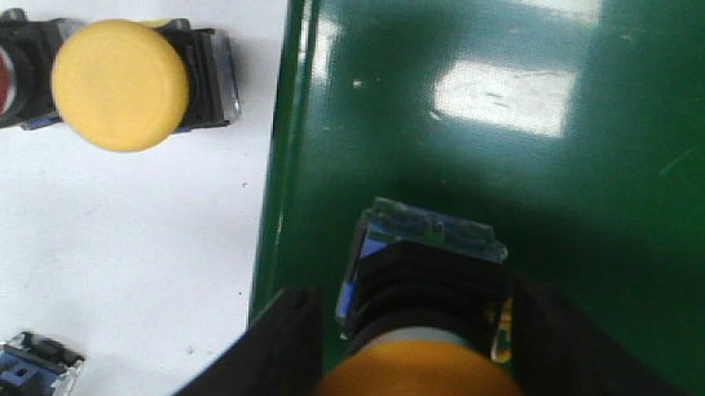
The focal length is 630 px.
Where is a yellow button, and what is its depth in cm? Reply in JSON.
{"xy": [119, 78], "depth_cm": 18.2}
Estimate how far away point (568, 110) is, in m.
0.19
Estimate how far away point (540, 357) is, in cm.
11.2
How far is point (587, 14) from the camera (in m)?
0.19
